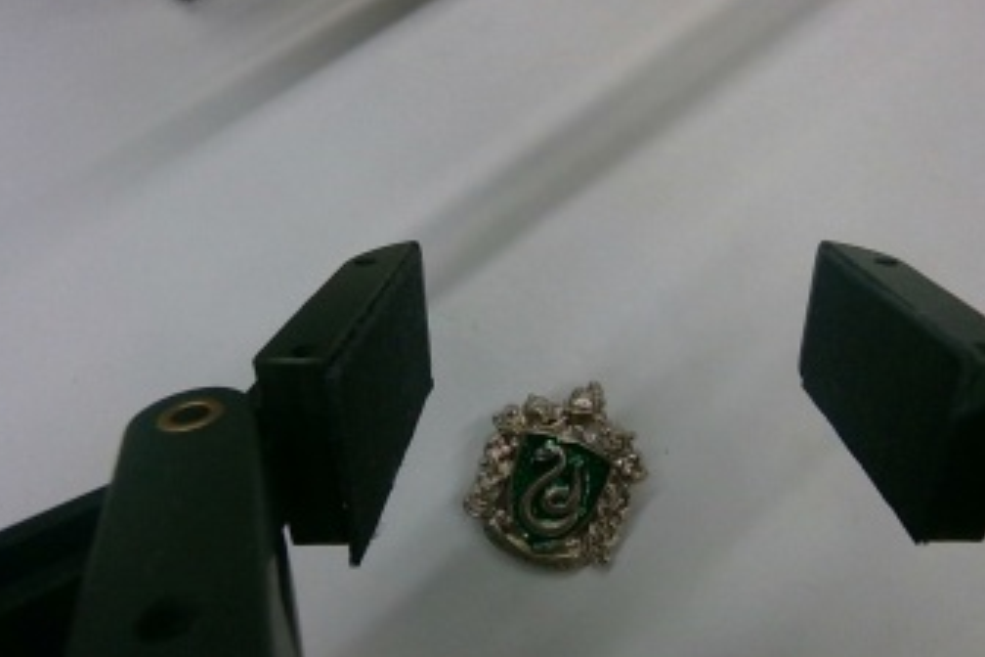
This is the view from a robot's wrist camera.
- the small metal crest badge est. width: 3 cm
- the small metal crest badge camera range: 13 cm
